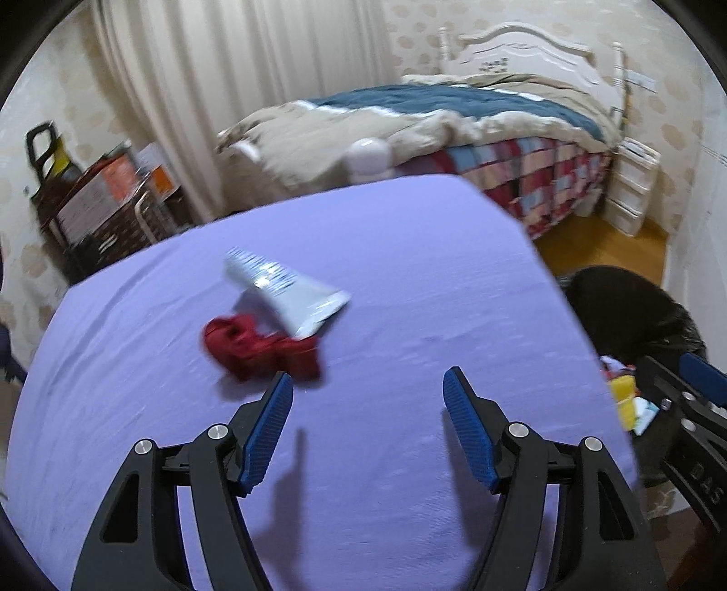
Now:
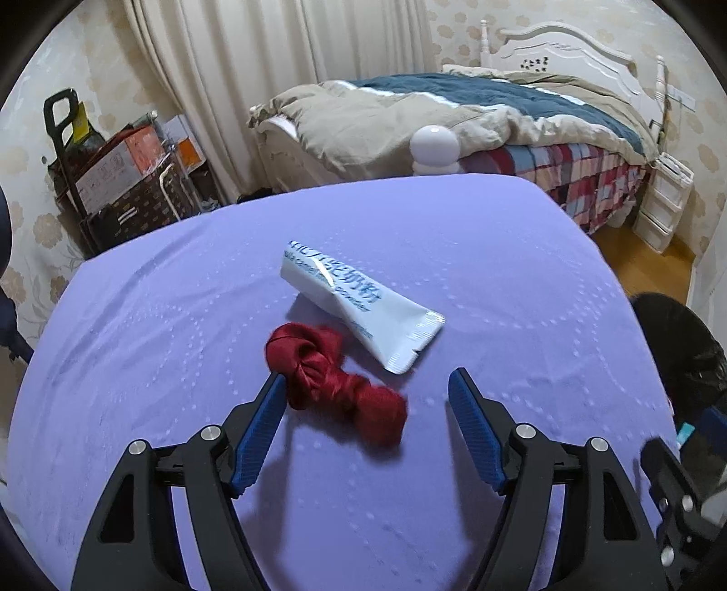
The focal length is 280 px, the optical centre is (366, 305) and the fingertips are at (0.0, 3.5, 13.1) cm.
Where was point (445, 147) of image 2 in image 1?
[376, 157]
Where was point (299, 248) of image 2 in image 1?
[234, 255]
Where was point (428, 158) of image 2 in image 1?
[362, 169]
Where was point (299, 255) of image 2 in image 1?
[234, 259]
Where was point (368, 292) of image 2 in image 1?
[283, 281]
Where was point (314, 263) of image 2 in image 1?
[244, 264]
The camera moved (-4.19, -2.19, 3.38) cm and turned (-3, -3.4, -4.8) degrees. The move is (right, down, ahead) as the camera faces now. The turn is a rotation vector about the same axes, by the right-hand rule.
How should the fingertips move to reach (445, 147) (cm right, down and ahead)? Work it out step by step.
Same point in image 1: (376, 157)
Lens distortion: too large to triangulate
Estimated depth ≈ 26.8 cm
Right of the camera ≈ 8.8 cm
Down from the camera ≈ -17.6 cm
From the fingertips = (right, down, depth) − fingertips = (8.8, -17.6, 26.8) − (0.0, 3.5, 13.1) = (8.8, -21.1, 13.7) cm
Would the fingertips close on that exact spot? no
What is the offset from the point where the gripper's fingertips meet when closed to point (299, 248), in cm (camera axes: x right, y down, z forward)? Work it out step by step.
Same point in image 1: (234, 255)
Lens distortion: too large to triangulate
Estimated depth ≈ 15.0 cm
Right of the camera = (x − centre x) × depth ÷ focal length = (299 − 366) × 15.0 ÷ 280 = -3.6 cm
Down from the camera = (y − centre y) × depth ÷ focal length = (248 − 305) × 15.0 ÷ 280 = -3.1 cm
From the fingertips = (right, down, depth) − fingertips = (-3.6, -3.1, 15.0) − (0.0, 3.5, 13.1) = (-3.6, -6.6, 1.9) cm
Would the fingertips close on that exact spot? no
